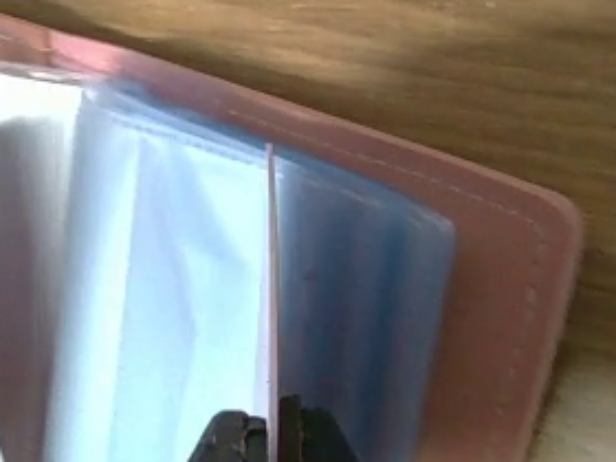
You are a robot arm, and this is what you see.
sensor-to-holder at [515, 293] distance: 12.0 cm.
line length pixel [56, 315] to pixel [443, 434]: 7.3 cm.
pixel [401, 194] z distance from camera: 12.6 cm.
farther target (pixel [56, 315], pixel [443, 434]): Pixel [56, 315].
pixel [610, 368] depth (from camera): 11.5 cm.
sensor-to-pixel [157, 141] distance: 13.4 cm.
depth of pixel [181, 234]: 13.5 cm.
